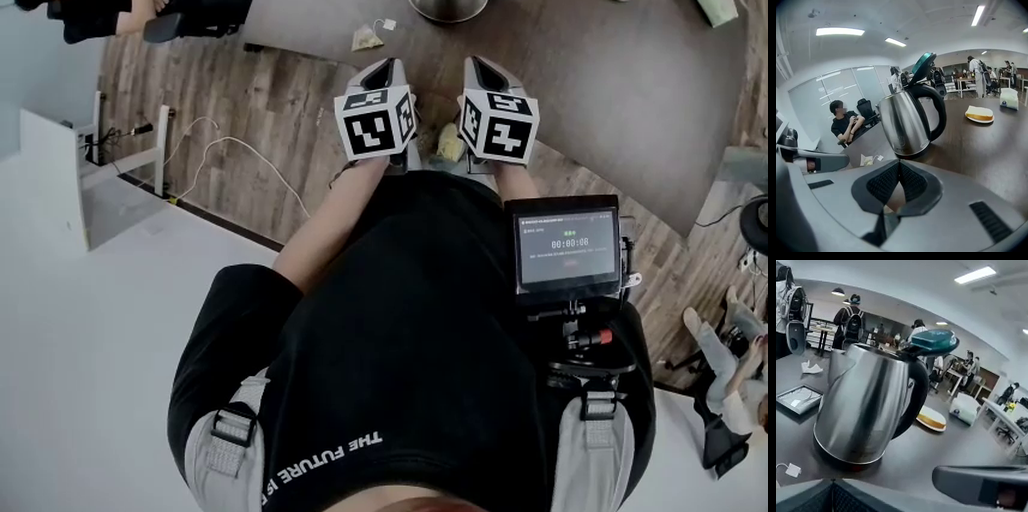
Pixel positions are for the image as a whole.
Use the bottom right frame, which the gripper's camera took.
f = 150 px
Q: Find the distance between pixel column 871, row 502 and the camera. (in inches) Tell me briefly.
A: Somewhere near 2.6 inches.
Q: Find the distance between pixel column 890, row 367 and the camera. (in inches) Tell me briefly.
A: Somewhere near 9.2 inches.
Q: Find the distance between pixel column 863, row 356 and the camera. (in inches) Tell me briefly.
A: Somewhere near 8.6 inches.
Q: Find the distance between pixel column 854, row 428 and the camera. (in inches) Tell me briefly.
A: Somewhere near 9.2 inches.
